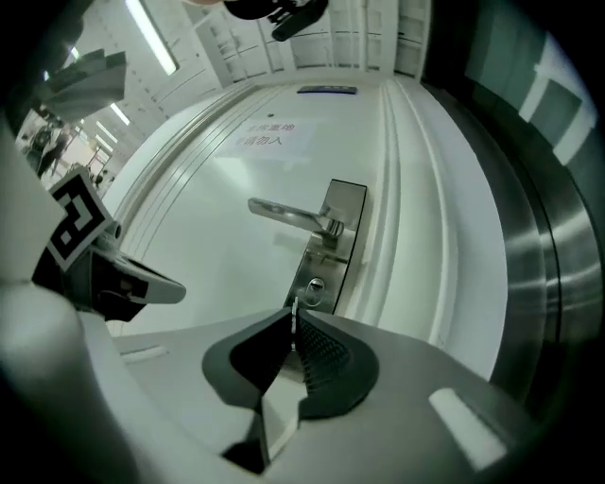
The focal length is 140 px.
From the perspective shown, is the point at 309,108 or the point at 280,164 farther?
the point at 309,108

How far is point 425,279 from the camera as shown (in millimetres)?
132

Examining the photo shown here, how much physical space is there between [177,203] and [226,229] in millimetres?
238

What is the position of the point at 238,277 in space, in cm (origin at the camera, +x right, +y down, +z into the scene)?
(-10.5, 6.5, 22.3)

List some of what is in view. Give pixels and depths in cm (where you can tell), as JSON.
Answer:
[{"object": "lock plate", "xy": [334, 235], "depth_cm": 16.4}, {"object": "thin key", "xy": [295, 306]}, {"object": "steel panel", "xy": [553, 273]}, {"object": "keyhole", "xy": [316, 286], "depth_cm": 18.6}, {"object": "handle", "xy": [286, 216], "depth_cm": 17.4}]

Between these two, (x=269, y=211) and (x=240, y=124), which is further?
(x=240, y=124)

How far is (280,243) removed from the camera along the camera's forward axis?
0.767 feet

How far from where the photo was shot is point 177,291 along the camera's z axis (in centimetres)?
14.2

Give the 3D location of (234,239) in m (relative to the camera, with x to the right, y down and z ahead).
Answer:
(-0.125, 0.002, 0.252)

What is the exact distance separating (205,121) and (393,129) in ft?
2.796

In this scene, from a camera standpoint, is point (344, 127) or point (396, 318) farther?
point (344, 127)

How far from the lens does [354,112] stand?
0.363m

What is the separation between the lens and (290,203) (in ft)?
0.853

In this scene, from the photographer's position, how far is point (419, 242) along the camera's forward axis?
0.152 m

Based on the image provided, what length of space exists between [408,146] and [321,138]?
0.209 meters

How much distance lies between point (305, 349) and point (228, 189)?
0.345 meters

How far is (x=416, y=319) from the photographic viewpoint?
0.120 meters

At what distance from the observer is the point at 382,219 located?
0.189 m
